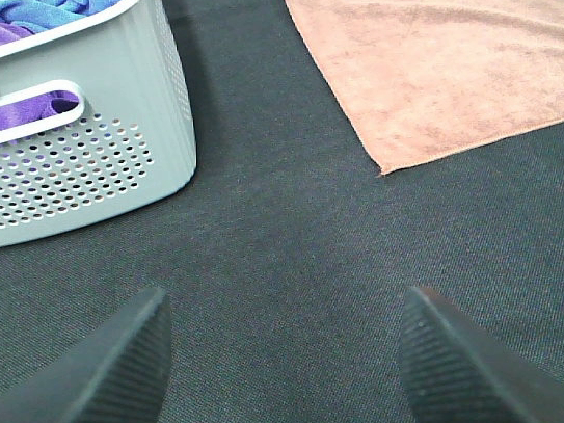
Question: I'd like to know the distance between pixel x=77, y=138 and pixel x=426, y=337. (Unit: meters) Number only.
Answer: 0.338

Question: What's the distance to pixel x=408, y=174 from the camera position (meters)? Number only.
Answer: 0.463

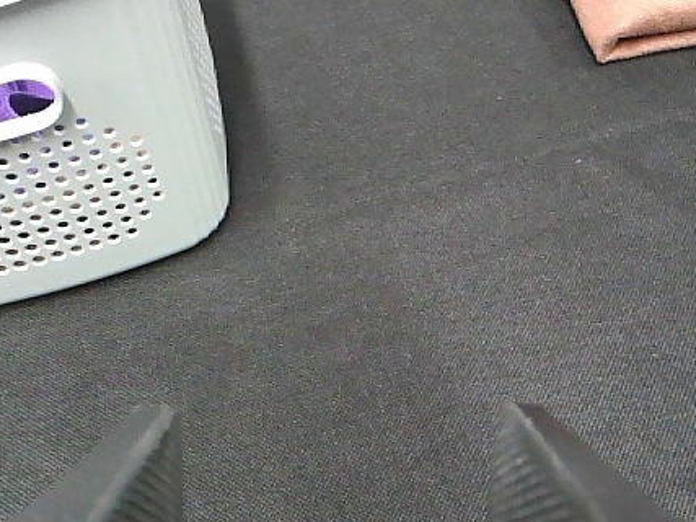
Question: I'd like to know the distance between pixel x=214, y=327 and pixel x=279, y=17. (Unit: meters) Number only.
Answer: 0.290

Question: What's the distance to pixel x=664, y=66 from the camera position (meters)? Number only.
Answer: 0.543

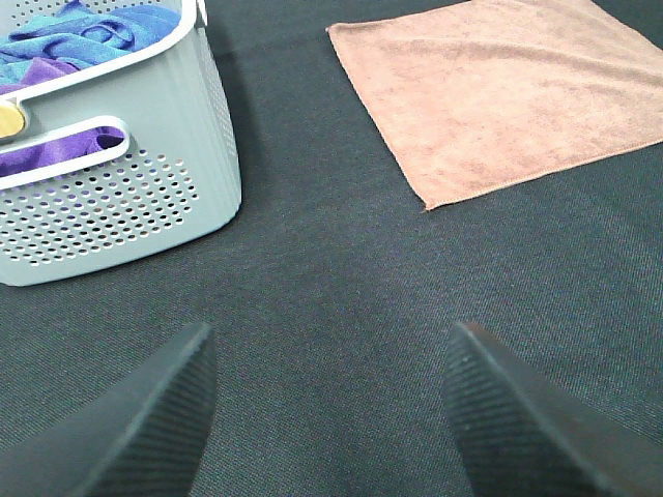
Question: I'd like to know the distance between pixel x=246, y=267 and pixel x=500, y=79. (Unit: meters) Number only.
Answer: 0.356

Question: What's the distance to pixel x=410, y=188 from the camera position (meters)? Number only.
Answer: 0.487

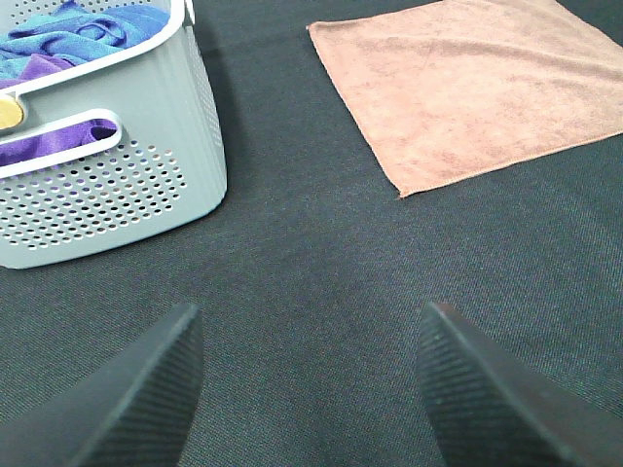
Question: I'd like to know the distance between pixel x=70, y=278 and pixel x=129, y=311. (Unit: meters) Number only.
Answer: 0.075

Question: What's the distance to pixel x=70, y=278 from the camera position (meters)? Number only.
Answer: 0.445

